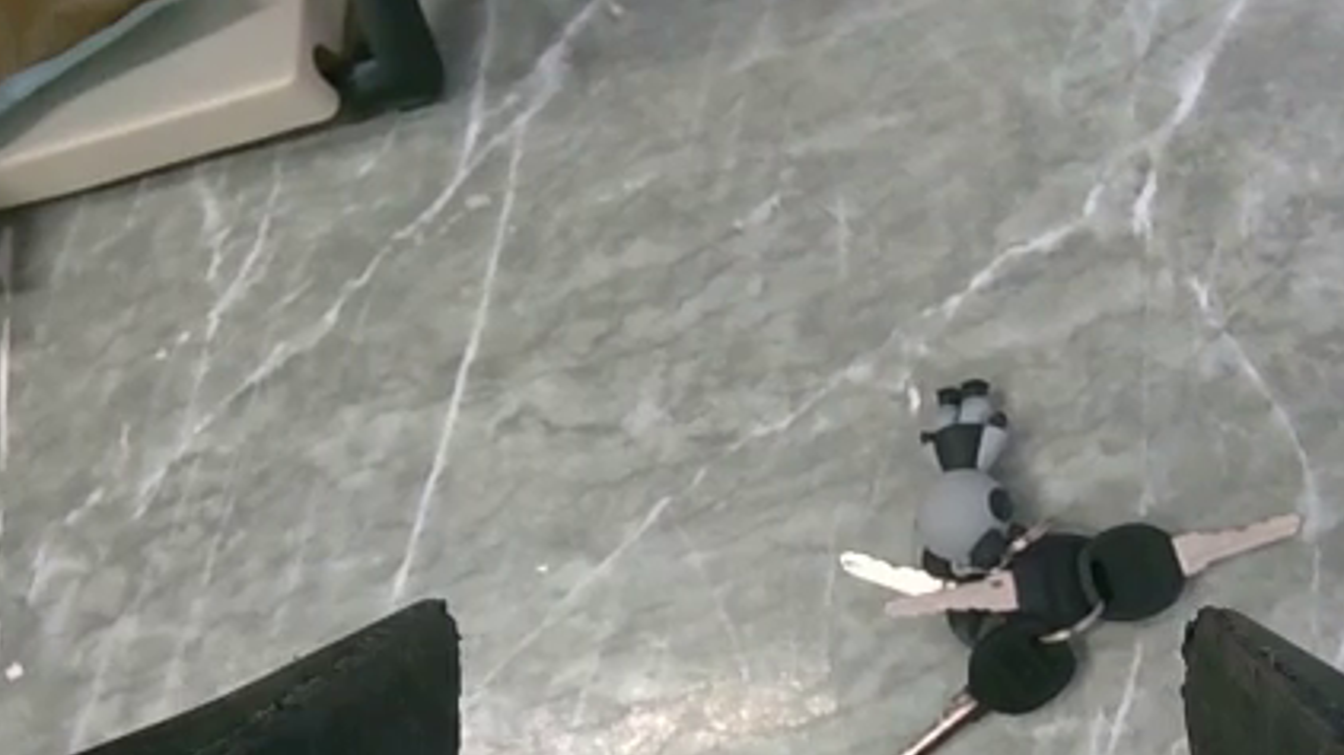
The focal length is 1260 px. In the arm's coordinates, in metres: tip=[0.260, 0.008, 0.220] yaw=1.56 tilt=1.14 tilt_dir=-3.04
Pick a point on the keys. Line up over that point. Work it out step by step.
Keys: pixel (1049, 578)
Going straight down, the gripper lands at: (1037, 729)
Gap right in the image ≈ 0.007 m
Gap up in the image ≈ 0.041 m
Image right, in the arm's axes = (cos(yaw), sin(yaw)) = (cos(1.56), sin(1.56)) = (0.011, 1.000)
Image up, in the arm's axes = (-sin(yaw), cos(yaw)) = (-1.000, 0.011)
Move = gap right * image right + gap up * image up = 0.007 * (0.011, 1.000) + 0.041 * (-1.000, 0.011) = (-0.041, 0.007) m
Target = tip + move = (0.260, 0.008) + (-0.041, 0.007) = (0.219, 0.015) m
Length of the move = sqrt((-0.041)^2 + 0.007^2) = 0.042 m
Lined up to begin with (within 0.02 m)? 0.042 >= 0.02, so no
